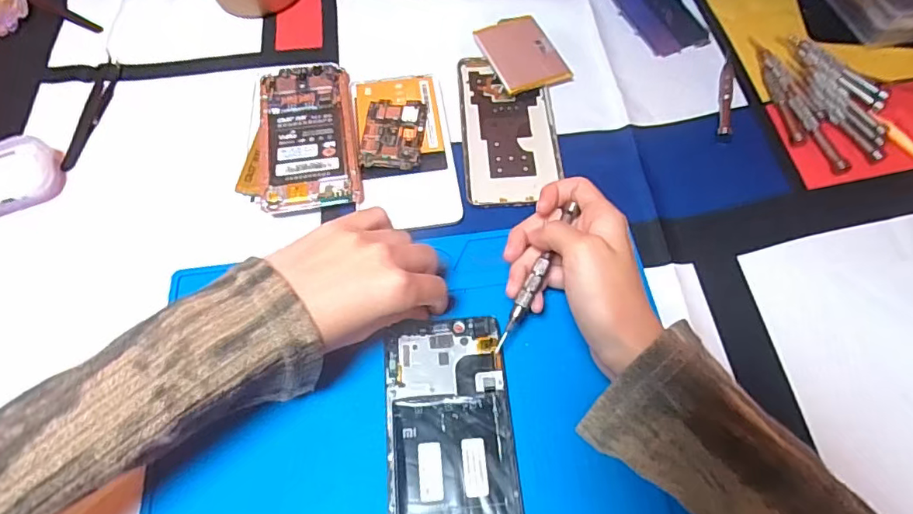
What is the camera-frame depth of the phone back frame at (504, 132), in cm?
42.3
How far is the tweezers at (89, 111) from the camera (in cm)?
42.7
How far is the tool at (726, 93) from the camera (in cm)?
43.2
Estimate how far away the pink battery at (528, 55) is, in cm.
45.5
